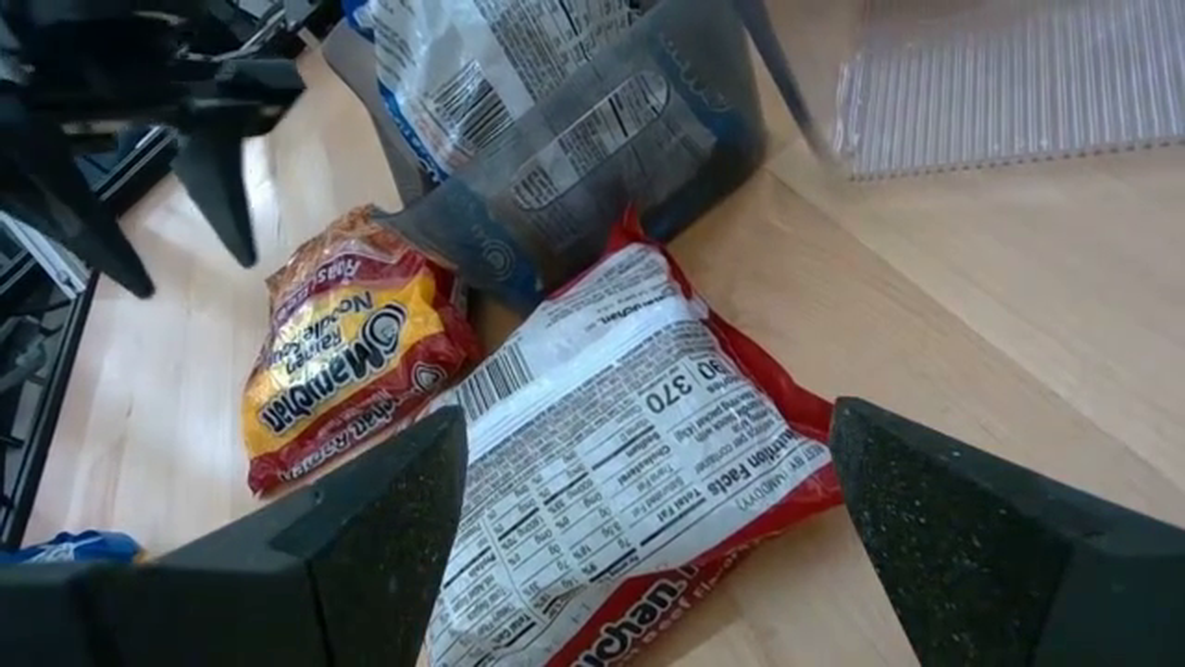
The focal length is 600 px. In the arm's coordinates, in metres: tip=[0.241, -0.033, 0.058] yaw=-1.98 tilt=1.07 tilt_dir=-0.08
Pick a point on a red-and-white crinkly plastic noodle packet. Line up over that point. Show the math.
Red-and-white crinkly plastic noodle packet: at (652, 456)
Spot straight below the gripper: (736, 511)
Offset right in the image ≈ -0.018 m
Offset up in the image ≈ 0.015 m
Image right, in the arm's axes = (cos(yaw), sin(yaw)) = (cos(-1.98), sin(-1.98)) = (-0.398, -0.917)
Image up, in the arm's axes = (-sin(yaw), cos(yaw)) = (0.917, -0.398)
Move = offset right · image right + offset up · image up = -0.018 · (-0.398, -0.917) + 0.015 · (0.917, -0.398) = (0.021, 0.011) m
New position = tip + move = (0.241, -0.033) + (0.021, 0.011) = (0.262, -0.022) m
Length of the move = √(0.021² + 0.011²) = 0.024 m
Lined up before the move (within 0.02 m)? 0.024 ≥ 0.02, so no
